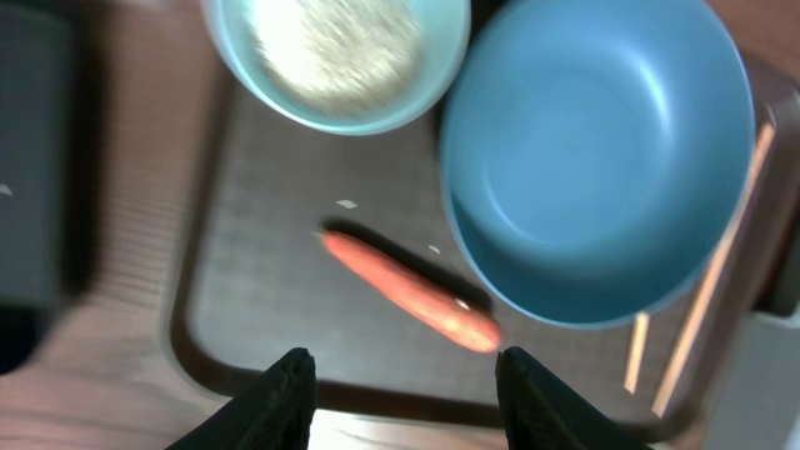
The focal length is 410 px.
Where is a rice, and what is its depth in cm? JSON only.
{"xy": [340, 45], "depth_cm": 21.9}
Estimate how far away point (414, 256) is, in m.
0.265
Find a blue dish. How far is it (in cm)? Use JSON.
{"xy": [598, 135], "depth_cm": 27.5}
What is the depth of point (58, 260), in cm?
22.4
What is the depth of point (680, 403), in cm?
33.0
